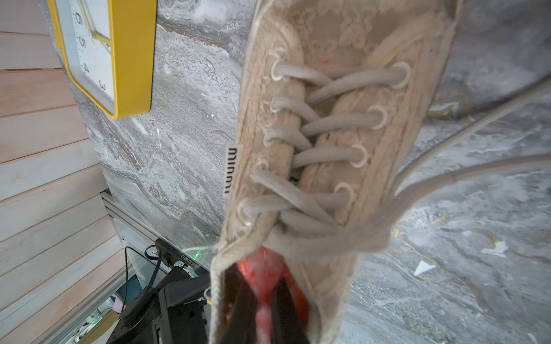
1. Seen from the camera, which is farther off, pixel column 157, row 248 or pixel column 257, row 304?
Pixel column 157, row 248, by depth.
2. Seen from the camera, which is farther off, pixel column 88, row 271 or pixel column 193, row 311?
Pixel column 88, row 271, by depth.
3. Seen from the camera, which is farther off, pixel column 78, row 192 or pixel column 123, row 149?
Pixel column 78, row 192, by depth.
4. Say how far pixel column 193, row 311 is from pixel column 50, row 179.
Best guess: 0.436 metres.
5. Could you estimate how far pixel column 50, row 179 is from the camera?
About 0.399 metres.
